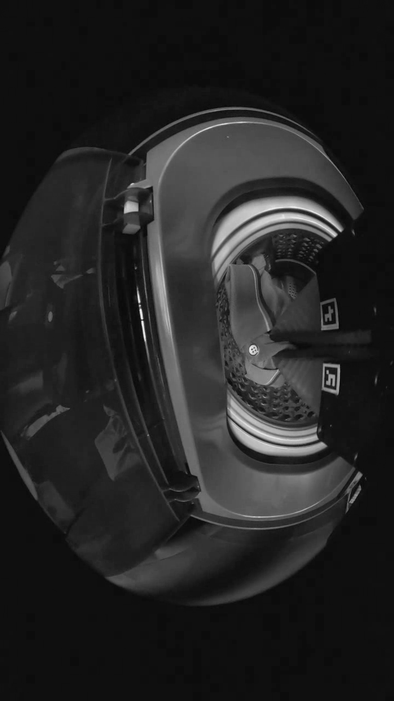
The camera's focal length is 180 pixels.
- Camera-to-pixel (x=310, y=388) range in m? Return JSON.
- {"value_m": 0.088}
